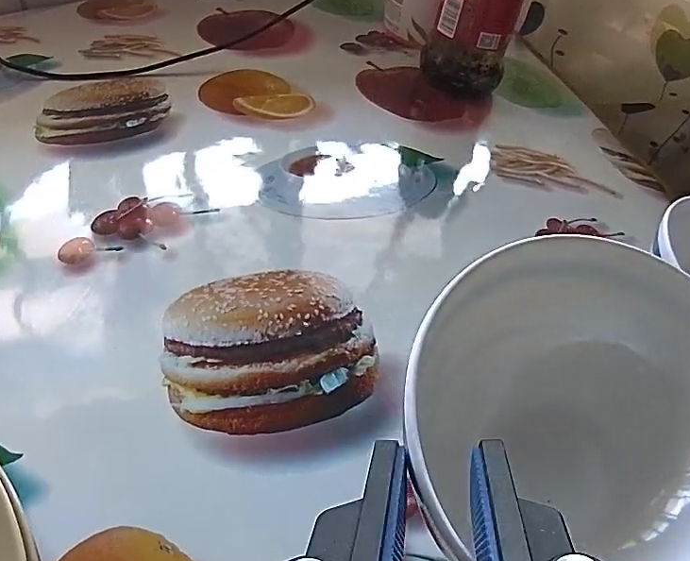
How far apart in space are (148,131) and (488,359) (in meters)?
0.281

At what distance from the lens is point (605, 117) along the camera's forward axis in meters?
0.542

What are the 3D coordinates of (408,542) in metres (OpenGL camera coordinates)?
(0.022, -0.098, -0.200)

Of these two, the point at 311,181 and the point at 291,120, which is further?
the point at 291,120

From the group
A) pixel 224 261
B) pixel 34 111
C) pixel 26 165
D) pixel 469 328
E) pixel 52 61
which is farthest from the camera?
pixel 52 61

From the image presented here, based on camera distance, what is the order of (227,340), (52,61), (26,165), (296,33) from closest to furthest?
(227,340) < (26,165) < (52,61) < (296,33)

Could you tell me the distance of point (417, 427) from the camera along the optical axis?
12.7cm

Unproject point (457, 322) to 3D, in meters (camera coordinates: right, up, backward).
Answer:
(0.027, -0.010, -0.140)

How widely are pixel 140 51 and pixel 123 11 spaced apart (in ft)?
0.299

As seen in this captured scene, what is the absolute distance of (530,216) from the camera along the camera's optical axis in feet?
1.099

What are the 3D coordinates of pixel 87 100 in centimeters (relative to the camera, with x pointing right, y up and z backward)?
(-18.2, 12.5, -36.3)

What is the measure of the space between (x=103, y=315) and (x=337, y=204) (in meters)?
0.140

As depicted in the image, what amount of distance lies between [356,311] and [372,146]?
13.4 cm

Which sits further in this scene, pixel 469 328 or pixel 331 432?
pixel 331 432

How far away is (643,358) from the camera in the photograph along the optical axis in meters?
0.153

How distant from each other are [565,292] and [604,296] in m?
0.013

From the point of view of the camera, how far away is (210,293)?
0.266m

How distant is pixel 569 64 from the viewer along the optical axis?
0.534 metres

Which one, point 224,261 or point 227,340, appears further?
point 224,261

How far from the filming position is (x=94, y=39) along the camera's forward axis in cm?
42.4

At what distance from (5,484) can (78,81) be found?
31.1 cm

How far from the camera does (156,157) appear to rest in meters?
0.327

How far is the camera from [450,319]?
138mm
